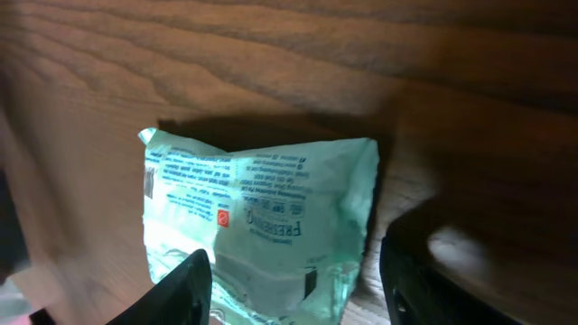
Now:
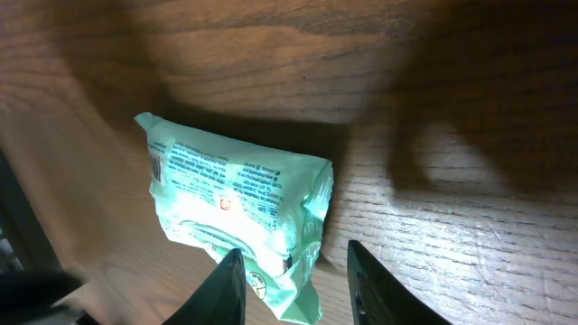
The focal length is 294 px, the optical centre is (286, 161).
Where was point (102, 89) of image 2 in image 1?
[168, 100]
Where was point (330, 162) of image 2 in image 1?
moved
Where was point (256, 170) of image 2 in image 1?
moved
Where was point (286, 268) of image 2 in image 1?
moved
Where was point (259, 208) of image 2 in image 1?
moved
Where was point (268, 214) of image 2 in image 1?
moved
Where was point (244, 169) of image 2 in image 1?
moved
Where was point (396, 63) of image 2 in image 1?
out of view
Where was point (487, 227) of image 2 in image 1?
out of view
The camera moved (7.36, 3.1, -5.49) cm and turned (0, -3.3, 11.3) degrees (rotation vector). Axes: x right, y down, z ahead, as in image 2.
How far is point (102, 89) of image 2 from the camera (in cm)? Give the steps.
In image 1: (168, 100)
Lens distortion: small
Corrected for the turn = (168, 100) rotated by (0, 3.3, -11.3) degrees = (178, 123)
Shift in x = 178 − 102 = 76 px
Pixels from centre = 178 − 286 = -108 px
Depth = (focal length × move right − pixels from centre × move ahead) / shift = (294 × 7.36 − (-108) × (-5.49)) / 76 = (2163.84 − 592.92) / 76 = 1570.92 / 76 = 20.7 cm
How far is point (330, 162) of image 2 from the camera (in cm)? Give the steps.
In image 1: it moved, so can't triangulate
Depth by eye ≈ 11.3 cm
